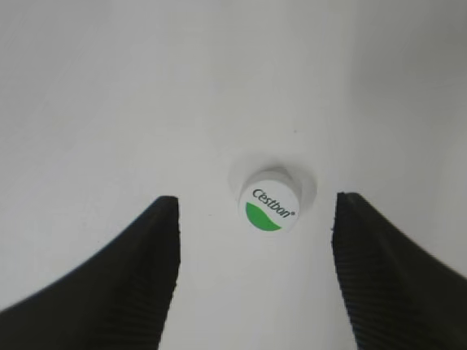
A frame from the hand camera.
In reality, the white cap at pixel (270,196) is 3.0 centimeters wide.
Relative to the camera, the white cap at pixel (270,196) sits at a depth of 20.0 centimeters.
